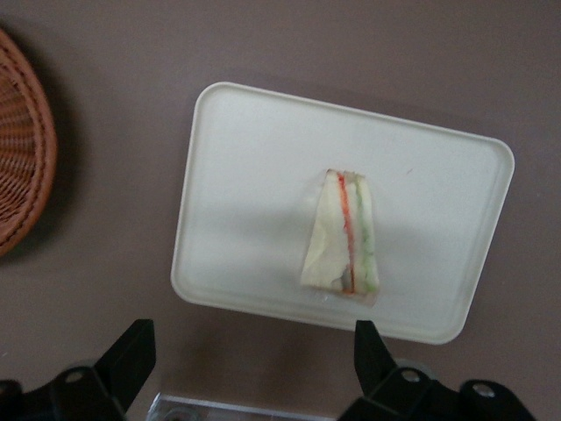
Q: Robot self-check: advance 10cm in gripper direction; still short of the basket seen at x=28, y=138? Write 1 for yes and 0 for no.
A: 1
